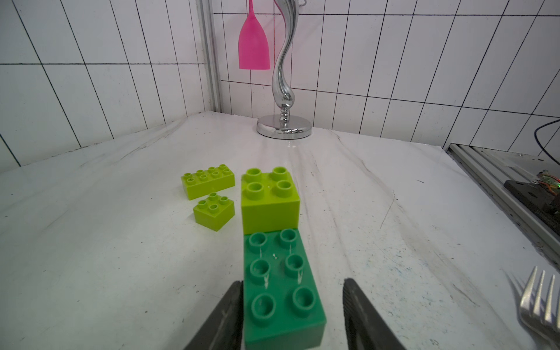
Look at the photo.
For this image, determine the depth of the green toy block at (x=269, y=191).
A) 10 cm
B) 90 cm
C) 21 cm
D) 44 cm
Answer:
A) 10 cm
In camera terms, does the TCP go up or down to point at the green toy block at (x=269, y=191)?
A) up
B) down
Answer:
A) up
Is the gripper more to the left than the green toy block at (x=269, y=191) is?
A) Yes
B) No
Answer:
B) No
